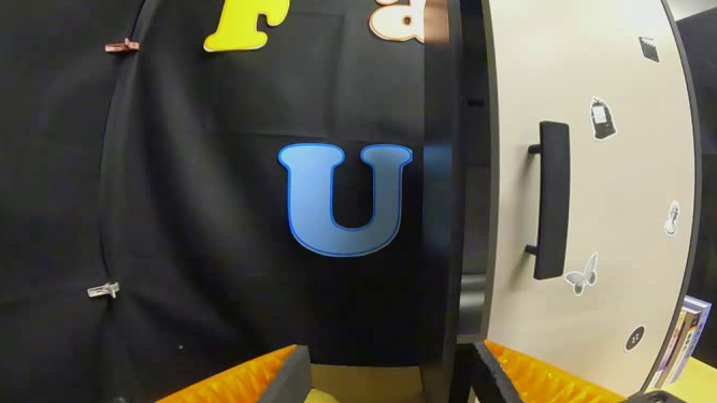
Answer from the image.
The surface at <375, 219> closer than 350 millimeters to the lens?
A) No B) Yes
A
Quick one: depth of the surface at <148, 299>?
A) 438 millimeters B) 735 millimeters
B
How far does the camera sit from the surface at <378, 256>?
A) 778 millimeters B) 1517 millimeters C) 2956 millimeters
A
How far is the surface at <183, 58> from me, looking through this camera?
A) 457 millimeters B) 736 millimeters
B
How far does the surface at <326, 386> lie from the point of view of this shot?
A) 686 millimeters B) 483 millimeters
A
